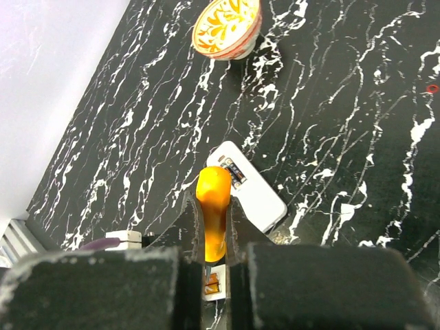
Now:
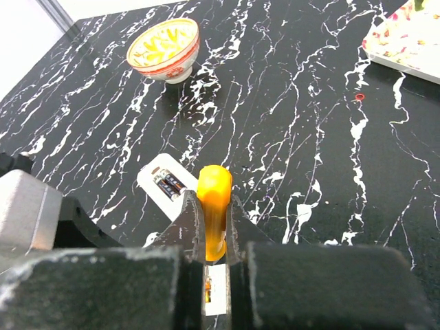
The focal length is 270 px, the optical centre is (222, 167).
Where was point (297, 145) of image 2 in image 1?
[351, 142]
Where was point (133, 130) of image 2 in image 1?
[202, 110]
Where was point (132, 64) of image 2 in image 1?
[197, 49]
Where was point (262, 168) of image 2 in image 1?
[315, 163]
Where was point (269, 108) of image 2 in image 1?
[328, 97]
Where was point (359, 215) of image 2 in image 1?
[399, 223]
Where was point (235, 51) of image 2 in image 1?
[301, 18]
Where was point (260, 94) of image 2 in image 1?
[322, 78]
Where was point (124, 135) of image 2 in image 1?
[194, 114]
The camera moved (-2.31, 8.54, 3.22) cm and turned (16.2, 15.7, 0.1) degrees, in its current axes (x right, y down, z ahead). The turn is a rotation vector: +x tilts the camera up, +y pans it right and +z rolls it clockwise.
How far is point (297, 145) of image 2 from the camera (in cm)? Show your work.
In image 1: (351, 142)
Lens distortion: small
Corrected for the turn = (351, 142) rotated by (-16.2, -15.7, -0.1) degrees = (270, 218)
Disparity in y = 218 - 145 = 73 px
Pixels from centre = 218 - 167 = 51 px
Depth = (focal length * move down - pixels from centre * move ahead) / disparity = (270 * 8.54 - 51 * 3.22) / 73 = (2305.8 - 164.22) / 73 = 2141.58 / 73 = 29.3 cm
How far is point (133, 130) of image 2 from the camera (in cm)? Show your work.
In image 1: (202, 110)
Lens distortion: small
Corrected for the turn = (202, 110) rotated by (-16.2, -15.7, -0.1) degrees = (125, 187)
Disparity in y = 187 - 130 = 57 px
Pixels from centre = 187 - 167 = 20 px
Depth = (focal length * move down - pixels from centre * move ahead) / disparity = (270 * 8.54 - 20 * 3.22) / 57 = (2305.8 - 64.4) / 57 = 2241.4 / 57 = 39.3 cm
